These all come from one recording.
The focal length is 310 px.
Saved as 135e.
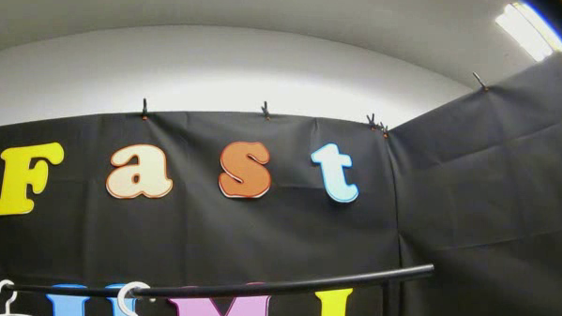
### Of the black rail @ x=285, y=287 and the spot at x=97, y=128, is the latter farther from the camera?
yep

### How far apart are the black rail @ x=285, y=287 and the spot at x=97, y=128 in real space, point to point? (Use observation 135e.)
96.2 cm

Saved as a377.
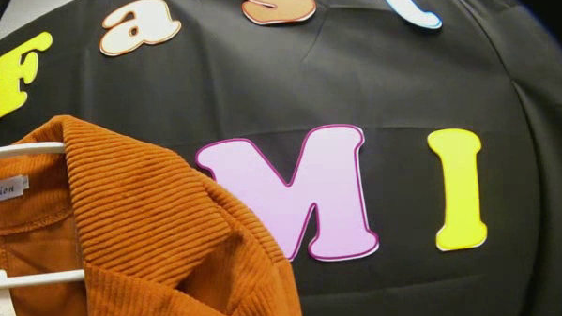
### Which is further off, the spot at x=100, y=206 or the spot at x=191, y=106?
the spot at x=191, y=106

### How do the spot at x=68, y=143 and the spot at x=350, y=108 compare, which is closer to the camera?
the spot at x=68, y=143

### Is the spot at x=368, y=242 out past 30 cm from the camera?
yep

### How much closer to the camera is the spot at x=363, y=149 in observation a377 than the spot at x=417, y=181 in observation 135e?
68.8 cm

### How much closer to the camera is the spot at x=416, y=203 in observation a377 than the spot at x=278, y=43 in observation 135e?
161.3 cm

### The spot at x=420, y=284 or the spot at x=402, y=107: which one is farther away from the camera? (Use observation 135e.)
the spot at x=402, y=107

